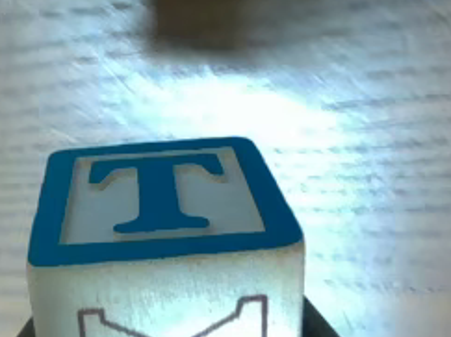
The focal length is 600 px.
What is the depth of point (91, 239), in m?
0.069
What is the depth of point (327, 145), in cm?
12.1
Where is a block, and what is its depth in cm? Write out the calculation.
Pixel: (167, 243)
Edges: (32, 303), (301, 299)
Size in pixels = sqrt((301 - 32)^2 + (303 - 299)^2) = 269 px
Real size: about 3.0 cm
Depth = focal length * real size / size in pixels = 600 * 3.0 / 269 = 6.7 cm
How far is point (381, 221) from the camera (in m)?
0.131
